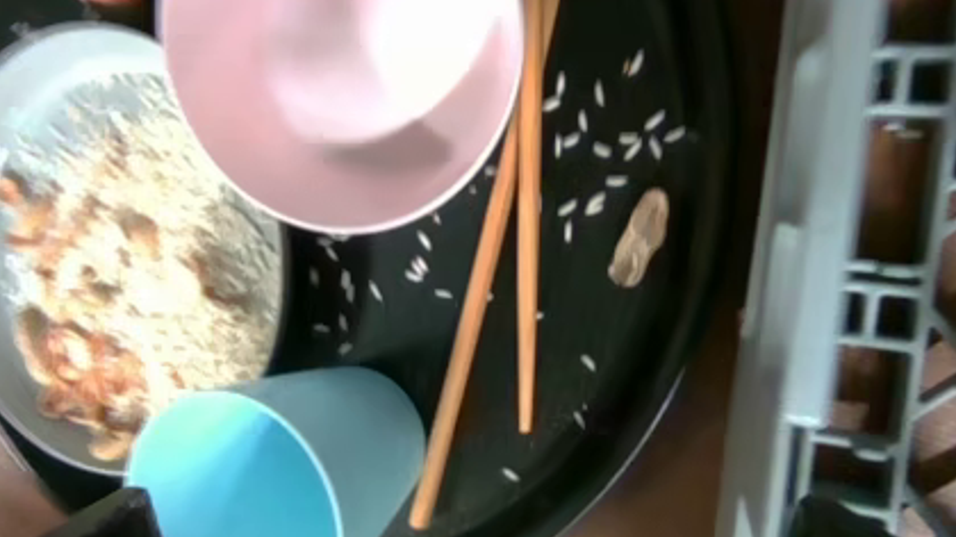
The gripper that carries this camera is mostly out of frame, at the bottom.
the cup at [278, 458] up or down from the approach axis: down
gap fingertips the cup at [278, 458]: 7.5 inches
